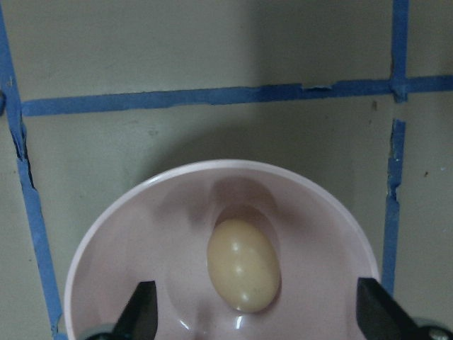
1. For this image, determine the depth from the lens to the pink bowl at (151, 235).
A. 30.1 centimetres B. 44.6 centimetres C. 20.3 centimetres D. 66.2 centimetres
C
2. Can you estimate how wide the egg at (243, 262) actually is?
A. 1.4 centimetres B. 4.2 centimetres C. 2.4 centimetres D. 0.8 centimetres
B
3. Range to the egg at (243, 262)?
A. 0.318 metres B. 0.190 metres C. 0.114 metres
B
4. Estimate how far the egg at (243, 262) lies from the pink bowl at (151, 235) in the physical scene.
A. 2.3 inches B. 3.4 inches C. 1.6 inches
A
